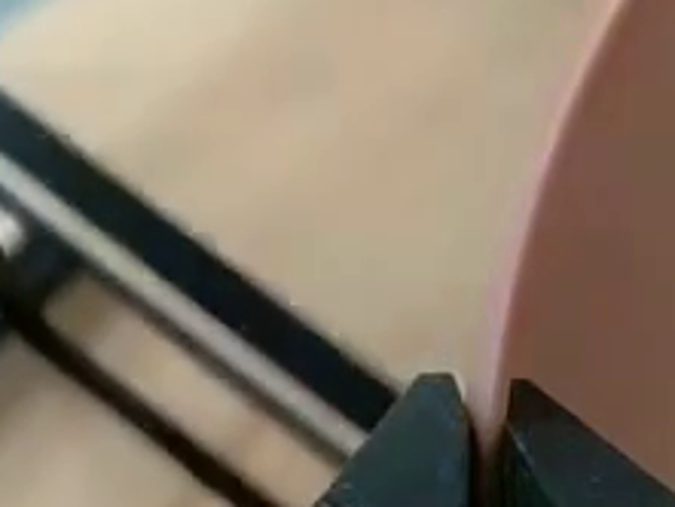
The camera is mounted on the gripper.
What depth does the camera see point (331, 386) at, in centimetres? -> It's about 17.6 cm away.
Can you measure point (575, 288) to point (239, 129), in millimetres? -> Just about 144 mm.
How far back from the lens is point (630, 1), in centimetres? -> Roughly 10.9 cm.
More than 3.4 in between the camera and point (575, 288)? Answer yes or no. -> yes
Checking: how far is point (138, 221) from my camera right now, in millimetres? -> About 189 mm.
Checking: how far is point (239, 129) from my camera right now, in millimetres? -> 243 mm or so.
